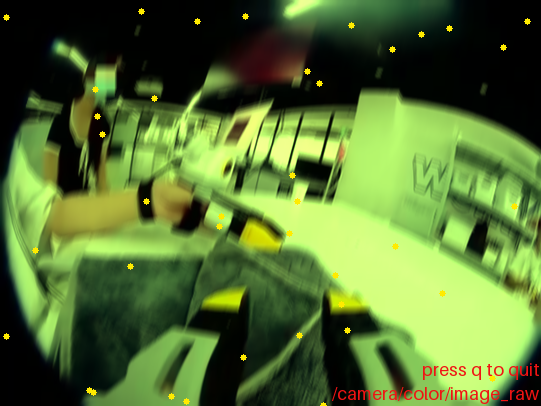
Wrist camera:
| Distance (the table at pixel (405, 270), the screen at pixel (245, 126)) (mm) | 741 |
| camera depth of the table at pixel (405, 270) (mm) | 346 |
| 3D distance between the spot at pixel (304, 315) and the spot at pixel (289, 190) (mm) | 2356 |
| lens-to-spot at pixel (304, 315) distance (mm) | 148 |
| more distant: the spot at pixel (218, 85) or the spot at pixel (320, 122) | spot at pixel (320, 122) |
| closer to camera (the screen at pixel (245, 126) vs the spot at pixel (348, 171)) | screen at pixel (245, 126) |
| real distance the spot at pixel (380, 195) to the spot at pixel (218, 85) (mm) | 2388 |
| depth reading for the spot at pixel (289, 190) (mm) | 2470 |
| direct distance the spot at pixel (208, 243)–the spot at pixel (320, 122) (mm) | 4409 |
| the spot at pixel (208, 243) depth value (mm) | 278 |
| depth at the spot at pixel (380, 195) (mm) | 2263 |
